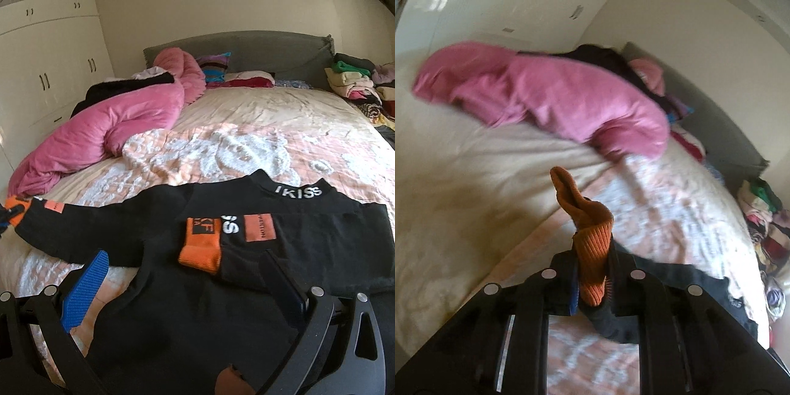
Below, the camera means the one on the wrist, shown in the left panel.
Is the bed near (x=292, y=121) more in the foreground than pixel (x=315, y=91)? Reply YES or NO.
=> YES.
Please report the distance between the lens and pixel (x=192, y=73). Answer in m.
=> 1.386 m.
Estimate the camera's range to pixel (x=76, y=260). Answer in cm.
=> 24.4 cm.
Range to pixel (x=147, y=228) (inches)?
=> 10.7 in.
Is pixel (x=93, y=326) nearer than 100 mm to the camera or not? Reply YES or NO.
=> NO.
